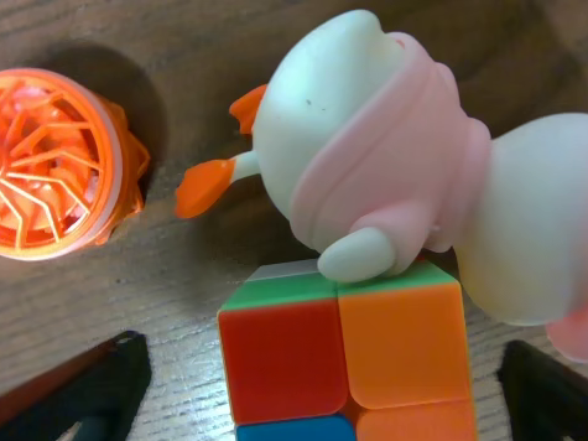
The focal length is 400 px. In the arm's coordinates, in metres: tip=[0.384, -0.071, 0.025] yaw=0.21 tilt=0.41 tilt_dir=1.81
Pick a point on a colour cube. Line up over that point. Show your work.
Colour cube: pixel (345, 353)
Going straight down, the gripper lands at: (321, 368)
Gap right in the picture ~ 0.005 m
Gap up in the picture ~ 0.008 m
Picture right, in the arm's axes = (cos(yaw), sin(yaw)) = (cos(0.21), sin(0.21)) = (0.978, 0.208)
Picture up, in the arm's axes = (-sin(yaw), cos(yaw)) = (-0.208, 0.978)
Move = gap right * picture right + gap up * picture up = 0.005 * (0.978, 0.208) + 0.008 * (-0.208, 0.978) = (0.003, 0.009) m
Goal = tip + move = (0.384, -0.071) + (0.003, 0.009) = (0.387, -0.062) m
Length of the move = sqrt(0.003**2 + 0.009**2) = 0.009 m
Already lined up (within 0.02 m)? 0.009 < 0.02, so yes
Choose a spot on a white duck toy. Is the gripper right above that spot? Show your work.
White duck toy: pixel (571, 205)
Going straight down, the gripper lands at: (321, 368)
Gap right in the picture ~ 0.050 m
Gap up in the picture ~ 0.038 m
Picture right, in the arm's axes = (cos(yaw), sin(yaw)) = (cos(0.21), sin(0.21)) = (0.978, 0.208)
Picture up, in the arm's axes = (-sin(yaw), cos(yaw)) = (-0.208, 0.978)
Move = gap right * picture right + gap up * picture up = 0.050 * (0.978, 0.208) + 0.038 * (-0.208, 0.978) = (0.041, 0.048) m
Goal = tip + move = (0.384, -0.071) + (0.041, 0.048) = (0.425, -0.023) m
Length of the move = sqrt(0.041**2 + 0.048**2) = 0.063 m
Lined up (within 0.02 m)? 0.063 >= 0.02, so no
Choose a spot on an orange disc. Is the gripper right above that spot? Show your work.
Orange disc: pixel (41, 160)
Going straight down, the gripper lands at: (321, 368)
Gap right in the picture ~ -0.073 m
Gap up in the picture ~ 0.049 m
Picture right, in the arm's axes = (cos(yaw), sin(yaw)) = (cos(0.21), sin(0.21)) = (0.978, 0.208)
Picture up, in the arm's axes = (-sin(yaw), cos(yaw)) = (-0.208, 0.978)
Move = gap right * picture right + gap up * picture up = -0.073 * (0.978, 0.208) + 0.049 * (-0.208, 0.978) = (-0.082, 0.033) m
Goal = tip + move = (0.384, -0.071) + (-0.082, 0.033) = (0.302, -0.038) m
Length of the move = sqrt((-0.082)**2 + 0.033**2) = 0.088 m
Lined up (within 0.02 m)? 0.088 >= 0.02, so no
